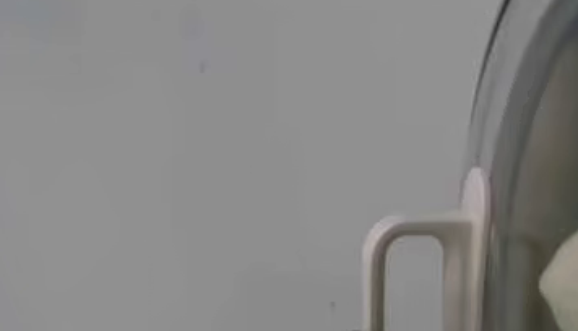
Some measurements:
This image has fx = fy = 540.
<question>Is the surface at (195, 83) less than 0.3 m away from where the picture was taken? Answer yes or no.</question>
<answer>No</answer>
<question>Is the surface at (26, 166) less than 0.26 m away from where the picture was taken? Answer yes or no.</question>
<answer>No</answer>
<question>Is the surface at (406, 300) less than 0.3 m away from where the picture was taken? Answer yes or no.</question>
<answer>No</answer>
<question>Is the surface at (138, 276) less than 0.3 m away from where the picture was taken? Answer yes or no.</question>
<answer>No</answer>
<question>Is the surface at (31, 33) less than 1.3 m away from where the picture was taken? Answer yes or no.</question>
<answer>Yes</answer>
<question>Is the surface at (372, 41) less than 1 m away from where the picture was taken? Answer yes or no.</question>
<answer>Yes</answer>
